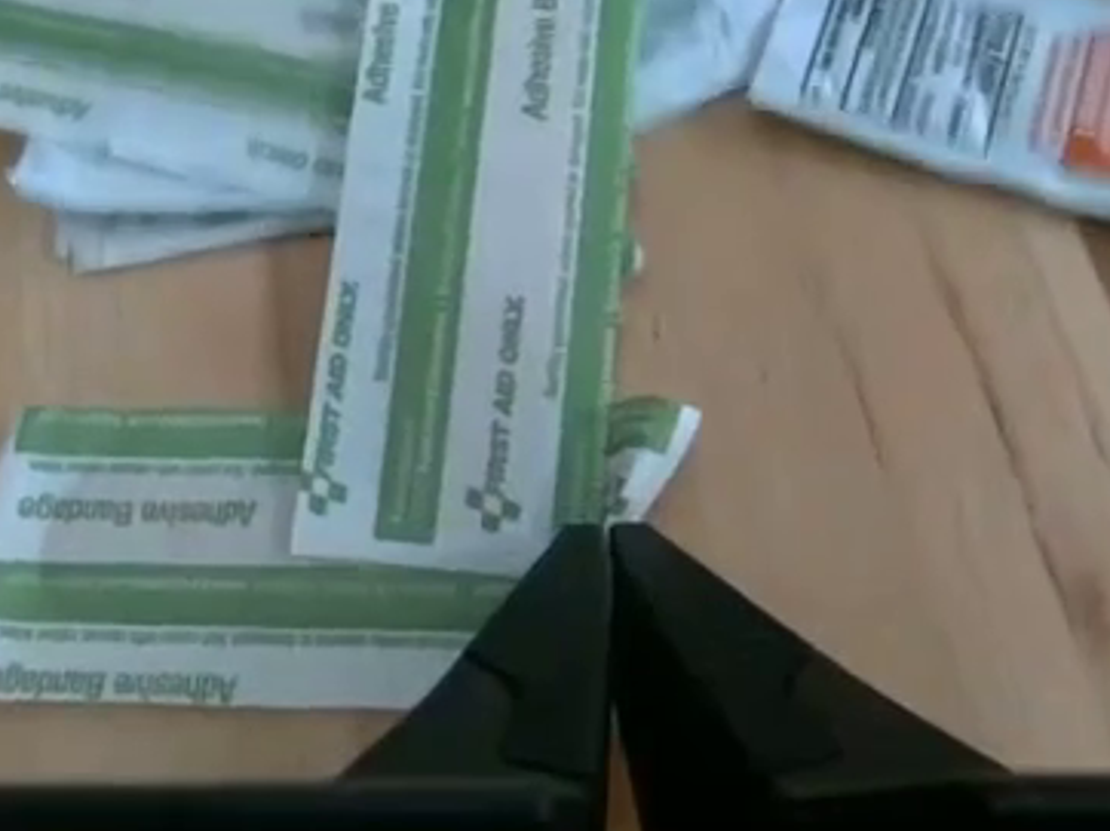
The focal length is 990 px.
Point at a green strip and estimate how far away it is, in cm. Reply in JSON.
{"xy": [455, 118], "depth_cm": 11.1}
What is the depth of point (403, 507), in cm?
10.1
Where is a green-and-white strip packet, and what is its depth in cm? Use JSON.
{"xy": [482, 234], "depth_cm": 10.7}
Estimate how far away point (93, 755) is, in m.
0.10
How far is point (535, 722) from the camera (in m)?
0.06
